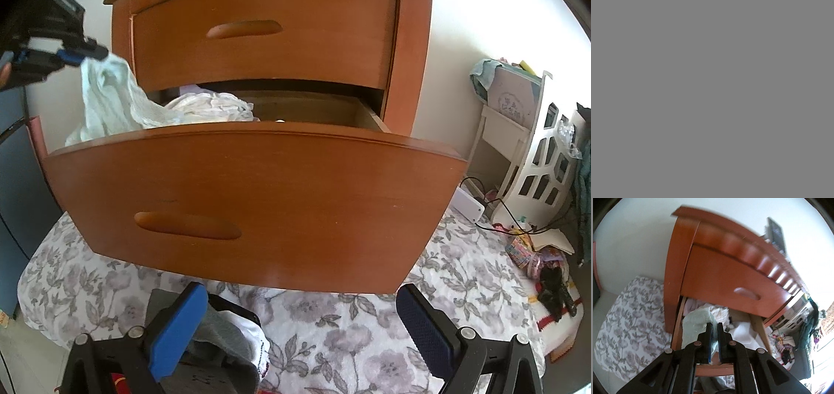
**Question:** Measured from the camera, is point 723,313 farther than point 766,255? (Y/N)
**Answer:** Y.

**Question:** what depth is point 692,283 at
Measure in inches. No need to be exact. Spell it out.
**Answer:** Nine inches.

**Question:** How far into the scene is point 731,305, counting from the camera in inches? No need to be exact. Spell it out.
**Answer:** Eleven inches.

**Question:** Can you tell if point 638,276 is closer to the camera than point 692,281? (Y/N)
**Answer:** N.

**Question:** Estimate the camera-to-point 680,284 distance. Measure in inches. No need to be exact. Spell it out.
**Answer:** Nine inches.

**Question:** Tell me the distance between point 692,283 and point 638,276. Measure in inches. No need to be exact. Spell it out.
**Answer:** Twenty-six inches.

